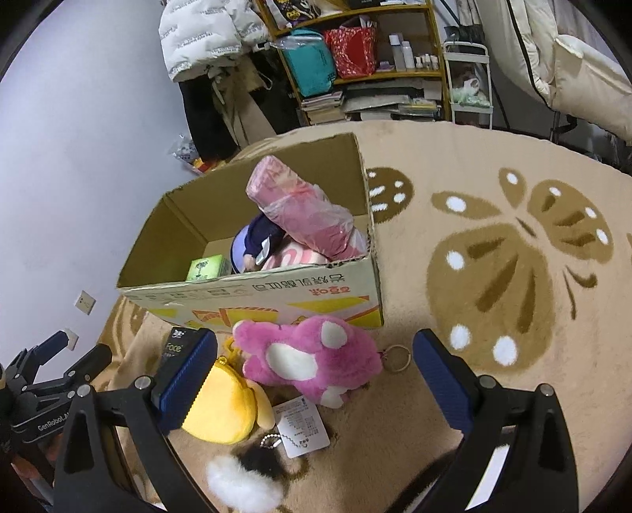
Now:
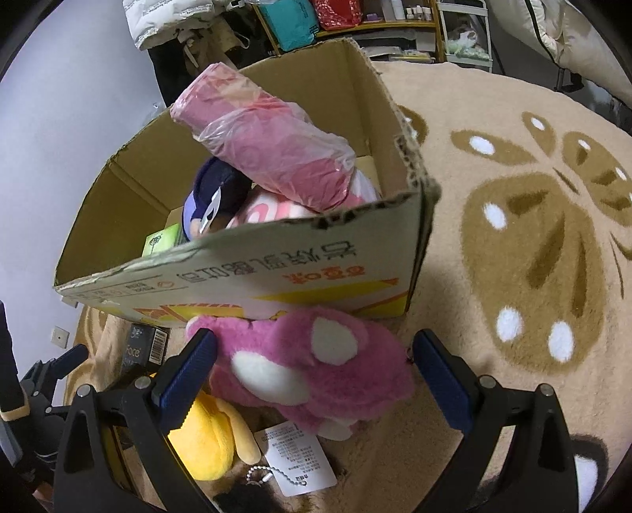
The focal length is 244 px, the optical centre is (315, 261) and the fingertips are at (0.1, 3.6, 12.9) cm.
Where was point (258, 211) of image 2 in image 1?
[289, 253]
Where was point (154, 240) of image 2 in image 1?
[201, 265]
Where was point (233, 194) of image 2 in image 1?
[275, 241]
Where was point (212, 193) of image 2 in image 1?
[262, 240]
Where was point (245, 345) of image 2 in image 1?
[278, 339]
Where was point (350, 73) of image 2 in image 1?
[354, 159]
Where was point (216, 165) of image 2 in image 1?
[264, 221]
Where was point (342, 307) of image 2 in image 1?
[340, 315]
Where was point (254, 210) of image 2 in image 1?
[287, 252]
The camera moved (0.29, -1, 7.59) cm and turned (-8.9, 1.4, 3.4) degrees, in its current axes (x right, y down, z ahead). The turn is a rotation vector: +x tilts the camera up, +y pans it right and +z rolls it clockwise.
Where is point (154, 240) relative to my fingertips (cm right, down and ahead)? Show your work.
Same point in image 1: (201, 265)
Lens distortion: too large to triangulate
Estimated depth ≈ 18.6 cm
Right of the camera ≈ -14.6 cm
Down from the camera ≈ -1.9 cm
Offset = (right, down, depth) - fingertips = (-14.6, -1.9, 18.6) - (0.1, 3.6, 12.9) = (-14.7, -5.5, 5.7) cm
Between the fingers? no
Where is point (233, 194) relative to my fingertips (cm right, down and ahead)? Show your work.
Same point in image 1: (275, 241)
Lens distortion: too large to triangulate
Estimated depth ≈ 12.1 cm
Right of the camera ≈ -4.4 cm
Down from the camera ≈ -3.6 cm
Offset = (right, down, depth) - fingertips = (-4.4, -3.6, 12.1) - (0.1, 3.6, 12.9) = (-4.5, -7.2, -0.8) cm
Between the fingers? no
